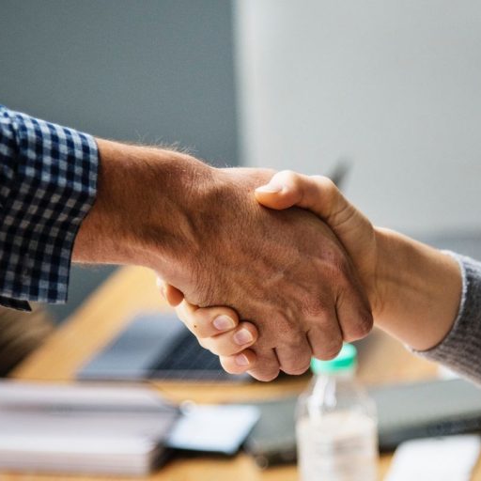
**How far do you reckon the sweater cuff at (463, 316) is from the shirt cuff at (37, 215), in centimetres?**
27.9

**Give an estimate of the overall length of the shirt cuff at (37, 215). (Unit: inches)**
4.4

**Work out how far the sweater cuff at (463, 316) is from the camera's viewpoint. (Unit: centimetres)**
97.2

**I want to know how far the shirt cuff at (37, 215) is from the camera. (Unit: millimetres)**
892

